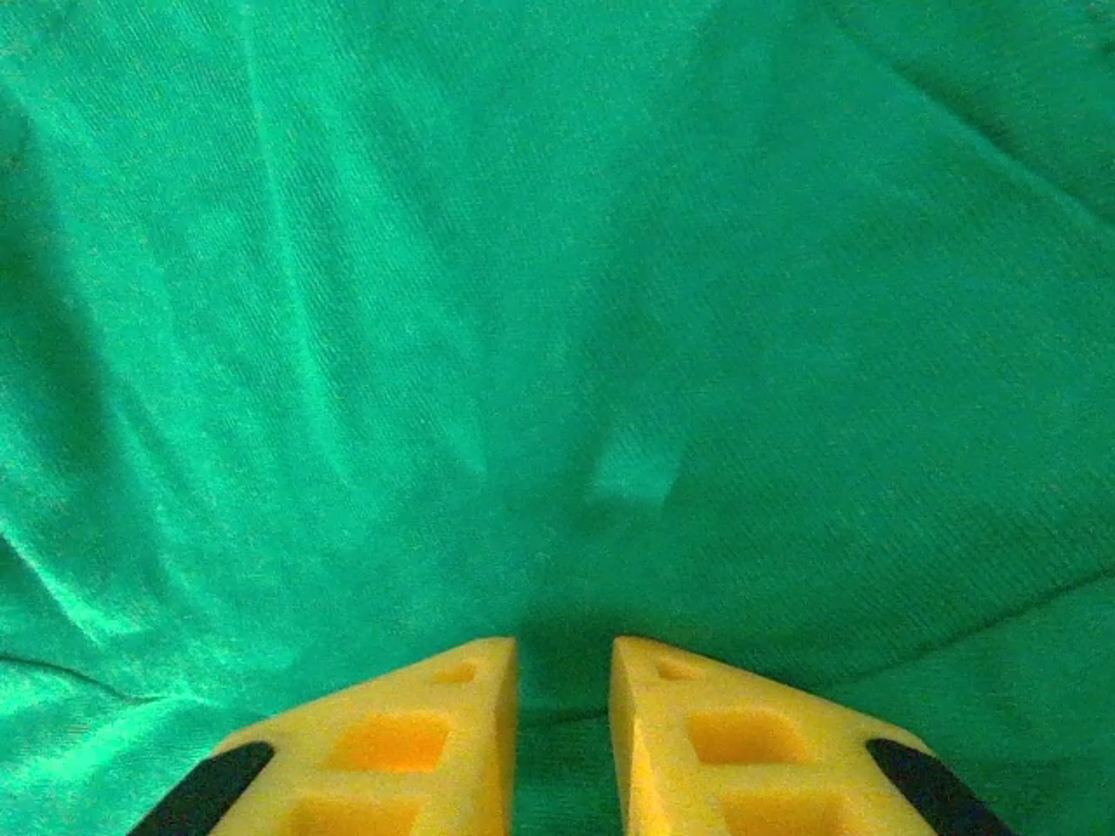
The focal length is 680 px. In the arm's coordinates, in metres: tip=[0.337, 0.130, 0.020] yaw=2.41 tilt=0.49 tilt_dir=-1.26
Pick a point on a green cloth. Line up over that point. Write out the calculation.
Green cloth: pixel (436, 323)
Where the gripper would land: (574, 659)
Error right in the image ≈ -0.019 m
Error up in the image ≈ 0.047 m
Image right, in the arm's axes = (cos(yaw), sin(yaw)) = (cos(2.41), sin(2.41)) = (-0.744, 0.668)
Image up, in the arm's axes = (-sin(yaw), cos(yaw)) = (-0.668, -0.744)
Move = error right · image right + error up · image up = -0.019 · (-0.744, 0.668) + 0.047 · (-0.668, -0.744) = (-0.017, -0.048) m
Target = tip + move = (0.337, 0.130) + (-0.017, -0.048) = (0.320, 0.082) m
Length of the move = √((-0.017)² + (-0.048)²) = 0.051 m
Lined up already (within 0.02 m)? 0.051 ≥ 0.02, so no
